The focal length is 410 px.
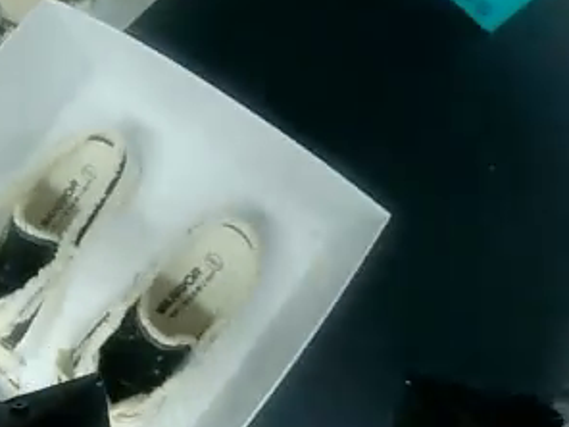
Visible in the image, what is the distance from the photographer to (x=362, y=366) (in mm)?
377

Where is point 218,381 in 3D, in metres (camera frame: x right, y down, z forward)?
(-0.060, 0.157, 0.353)

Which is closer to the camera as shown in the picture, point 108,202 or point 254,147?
point 254,147

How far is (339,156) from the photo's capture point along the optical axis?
398 millimetres

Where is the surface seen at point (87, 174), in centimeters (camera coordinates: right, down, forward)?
(-17.4, -3.7, 33.0)

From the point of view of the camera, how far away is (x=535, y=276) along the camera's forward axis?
1.388 ft

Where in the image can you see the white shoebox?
(321,216)

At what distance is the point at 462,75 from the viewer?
0.436m

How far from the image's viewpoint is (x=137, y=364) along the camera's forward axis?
10.81 inches

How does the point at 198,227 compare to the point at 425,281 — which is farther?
the point at 425,281

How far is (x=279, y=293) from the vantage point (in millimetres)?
371

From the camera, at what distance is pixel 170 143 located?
1.209ft

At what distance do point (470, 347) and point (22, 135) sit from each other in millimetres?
503

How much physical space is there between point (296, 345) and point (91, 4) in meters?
1.242

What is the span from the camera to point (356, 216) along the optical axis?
28.1 centimetres

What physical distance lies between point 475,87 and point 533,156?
0.114 meters

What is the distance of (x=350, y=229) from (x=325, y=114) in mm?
143

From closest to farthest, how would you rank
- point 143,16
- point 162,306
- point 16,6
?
point 162,306
point 143,16
point 16,6
